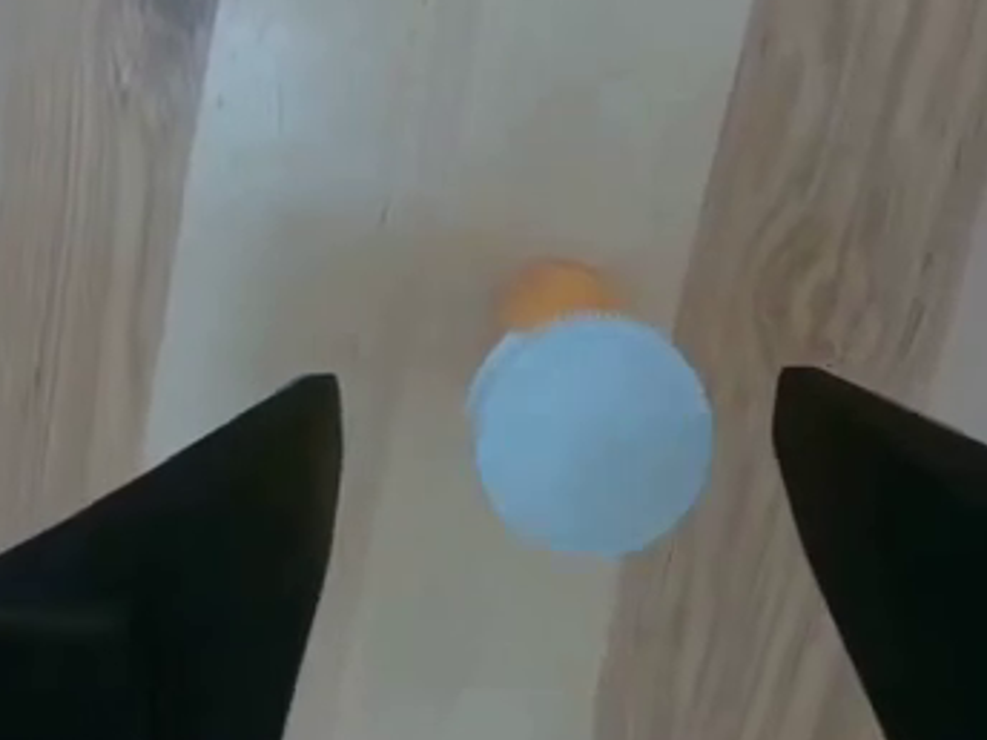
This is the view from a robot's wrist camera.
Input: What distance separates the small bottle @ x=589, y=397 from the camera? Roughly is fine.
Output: 4 in
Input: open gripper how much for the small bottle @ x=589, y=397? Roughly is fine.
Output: 1 in
